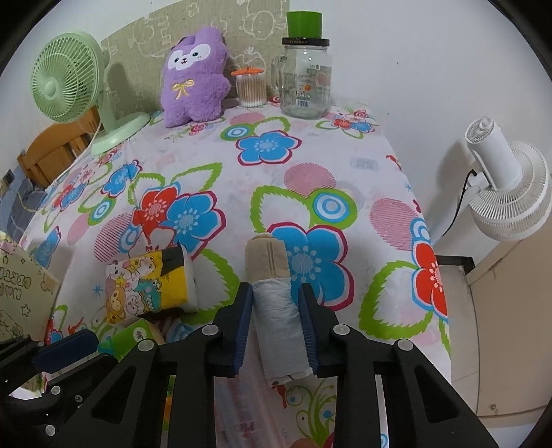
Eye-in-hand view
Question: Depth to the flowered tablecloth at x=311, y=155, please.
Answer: about 23.8 cm

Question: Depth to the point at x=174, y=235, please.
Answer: about 17.8 cm

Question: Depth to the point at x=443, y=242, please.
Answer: about 74.5 cm

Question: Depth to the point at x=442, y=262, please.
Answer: about 86.2 cm

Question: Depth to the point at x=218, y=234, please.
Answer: about 17.6 cm

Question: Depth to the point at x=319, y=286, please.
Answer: about 14.5 cm

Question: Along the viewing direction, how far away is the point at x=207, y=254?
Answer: about 16.5 cm

